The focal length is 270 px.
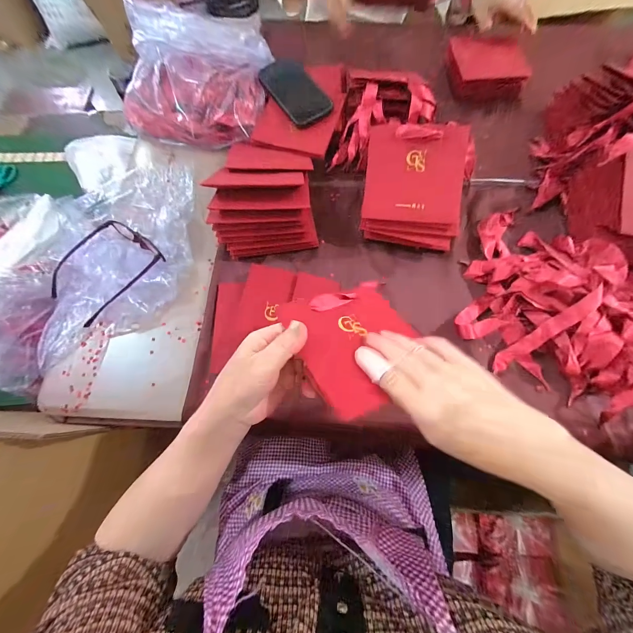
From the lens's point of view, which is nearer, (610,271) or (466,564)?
(610,271)

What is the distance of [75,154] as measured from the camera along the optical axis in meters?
0.660

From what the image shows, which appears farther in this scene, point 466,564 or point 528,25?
point 466,564

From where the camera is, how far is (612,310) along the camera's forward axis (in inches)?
13.72

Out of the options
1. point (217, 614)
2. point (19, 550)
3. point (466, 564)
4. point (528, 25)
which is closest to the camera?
point (217, 614)

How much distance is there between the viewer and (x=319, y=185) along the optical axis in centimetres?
50.0

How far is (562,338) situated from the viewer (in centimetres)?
36.2

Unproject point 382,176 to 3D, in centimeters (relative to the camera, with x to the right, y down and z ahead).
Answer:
(10.1, -21.3, 41.0)

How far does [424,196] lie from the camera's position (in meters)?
0.411

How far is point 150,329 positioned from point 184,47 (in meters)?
0.514

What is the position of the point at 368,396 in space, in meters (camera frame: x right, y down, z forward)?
(0.046, 0.071, 0.239)

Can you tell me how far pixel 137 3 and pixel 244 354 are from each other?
695 mm

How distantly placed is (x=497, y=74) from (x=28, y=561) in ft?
3.507

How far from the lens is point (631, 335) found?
0.344m

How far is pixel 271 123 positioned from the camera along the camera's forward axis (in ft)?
1.618

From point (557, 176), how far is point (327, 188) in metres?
0.410

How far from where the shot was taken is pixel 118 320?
40.2cm

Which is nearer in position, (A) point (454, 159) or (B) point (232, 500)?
(A) point (454, 159)

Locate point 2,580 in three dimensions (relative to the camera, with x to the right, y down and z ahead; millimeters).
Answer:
(-344, 290, 296)

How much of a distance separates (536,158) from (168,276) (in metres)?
0.699

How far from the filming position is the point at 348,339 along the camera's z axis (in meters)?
0.281

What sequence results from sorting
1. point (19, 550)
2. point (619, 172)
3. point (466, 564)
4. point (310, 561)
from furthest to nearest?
point (466, 564), point (619, 172), point (19, 550), point (310, 561)

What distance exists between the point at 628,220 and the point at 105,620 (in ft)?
2.338
